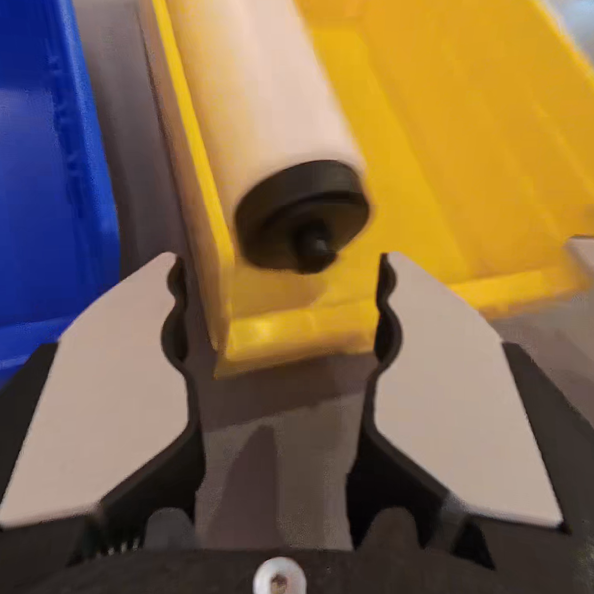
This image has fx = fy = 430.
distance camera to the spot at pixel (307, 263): 0.18 metres.
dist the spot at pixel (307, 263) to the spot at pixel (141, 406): 0.11 metres.
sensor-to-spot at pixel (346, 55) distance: 0.34 metres.
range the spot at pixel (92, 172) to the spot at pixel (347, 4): 0.31 metres.
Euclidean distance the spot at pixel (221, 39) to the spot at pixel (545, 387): 0.19 metres.
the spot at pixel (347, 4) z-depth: 0.34 metres.
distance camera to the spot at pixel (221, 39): 0.19 metres.
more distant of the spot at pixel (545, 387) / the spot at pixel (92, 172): The spot at pixel (92, 172).
